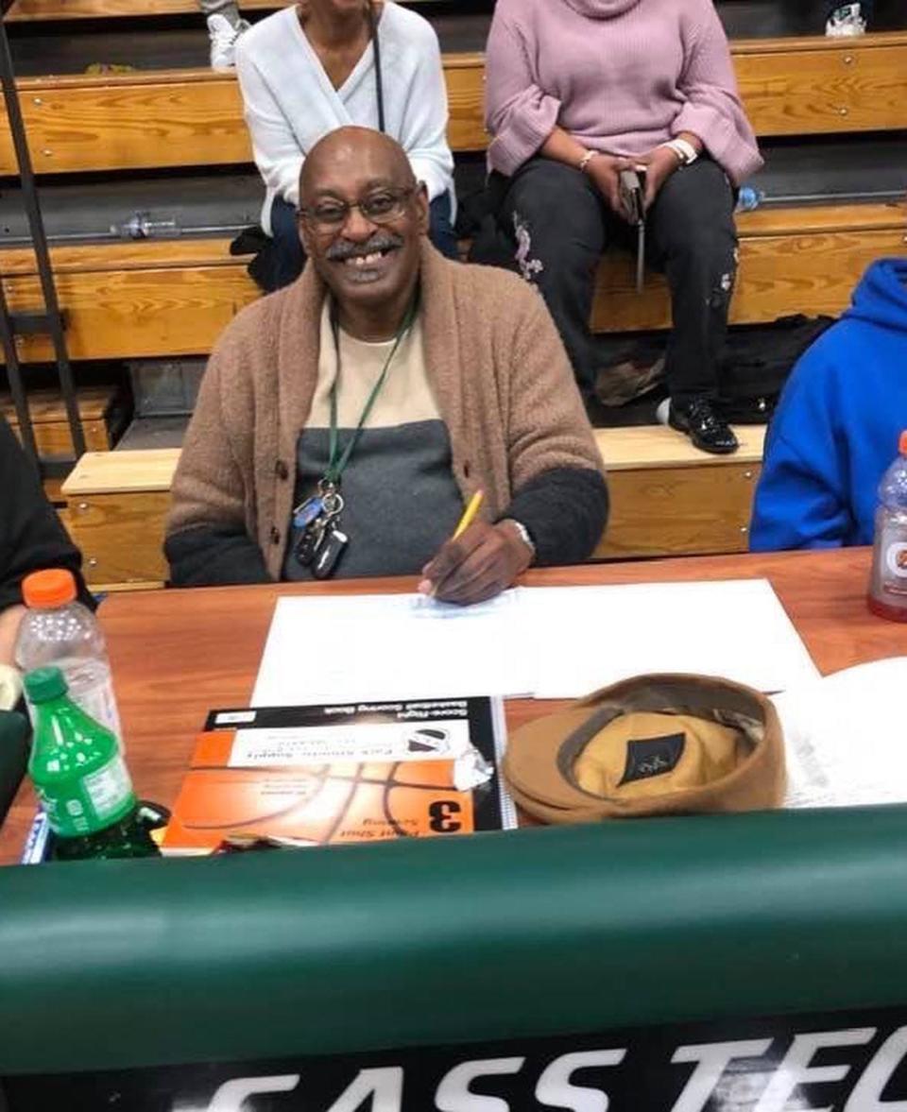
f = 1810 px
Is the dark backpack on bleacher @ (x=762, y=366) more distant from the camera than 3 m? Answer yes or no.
Yes.

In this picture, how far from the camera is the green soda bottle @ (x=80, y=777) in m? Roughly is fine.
1.6 m.

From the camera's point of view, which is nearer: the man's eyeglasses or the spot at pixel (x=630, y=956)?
The spot at pixel (x=630, y=956).

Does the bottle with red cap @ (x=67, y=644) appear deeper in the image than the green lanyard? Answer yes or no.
No.

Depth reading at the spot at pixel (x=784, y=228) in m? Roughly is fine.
4.0 m.

